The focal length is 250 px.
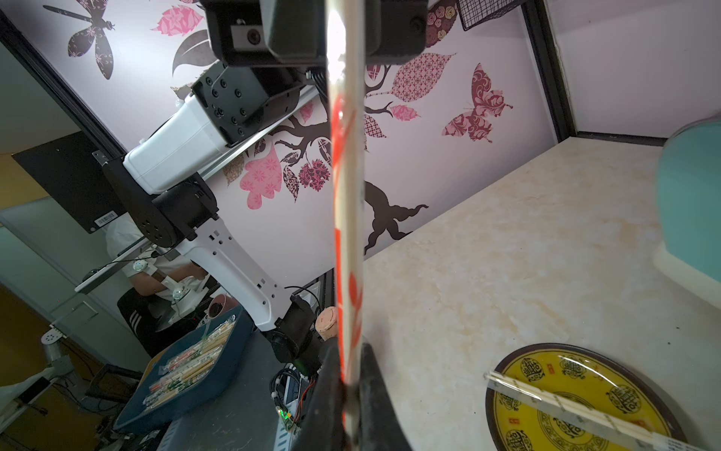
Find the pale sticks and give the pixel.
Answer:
(355, 218)

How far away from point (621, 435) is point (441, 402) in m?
0.173

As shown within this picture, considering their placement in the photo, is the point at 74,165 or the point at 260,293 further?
the point at 74,165

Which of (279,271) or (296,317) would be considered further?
(279,271)

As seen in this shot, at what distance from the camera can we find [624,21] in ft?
1.506

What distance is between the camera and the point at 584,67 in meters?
0.563

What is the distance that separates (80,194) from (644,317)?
1139mm

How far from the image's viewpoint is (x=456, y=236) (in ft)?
1.932

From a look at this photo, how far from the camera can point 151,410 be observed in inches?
23.59

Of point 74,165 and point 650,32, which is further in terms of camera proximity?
point 74,165

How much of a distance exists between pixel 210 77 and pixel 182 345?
0.884 m

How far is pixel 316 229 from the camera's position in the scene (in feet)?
2.488

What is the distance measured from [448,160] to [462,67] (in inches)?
8.53

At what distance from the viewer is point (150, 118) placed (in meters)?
0.621

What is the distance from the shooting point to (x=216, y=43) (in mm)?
113

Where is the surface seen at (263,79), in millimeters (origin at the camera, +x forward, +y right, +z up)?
(189, -66, 96)

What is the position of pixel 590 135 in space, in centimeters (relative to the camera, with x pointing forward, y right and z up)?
(61.9, 58.9, 18.7)

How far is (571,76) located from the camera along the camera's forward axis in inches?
23.70
